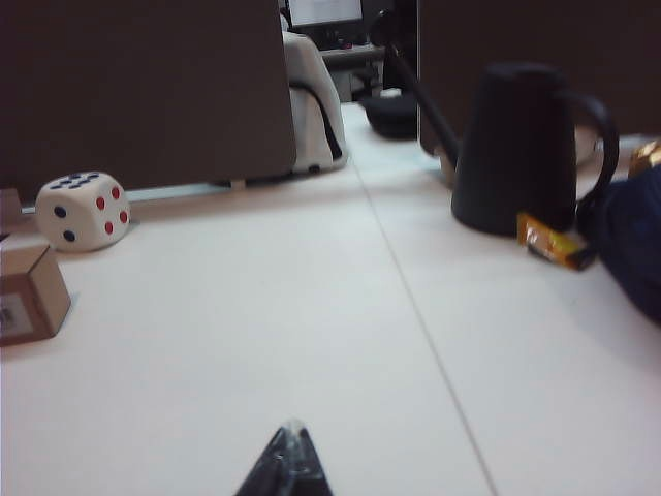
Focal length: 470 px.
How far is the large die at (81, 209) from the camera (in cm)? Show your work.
Real size ≈ 10.5 cm
Edges: (70, 175), (95, 250)
Size in pixels = √((95 − 70)² + (250 − 175)²) = 79 px
Distance from the camera = focal length × real size / size in pixels = 470 × 10.5 / 79 = 62.5 cm
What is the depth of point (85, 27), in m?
0.63
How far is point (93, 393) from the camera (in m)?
0.36
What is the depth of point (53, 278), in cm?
45.2
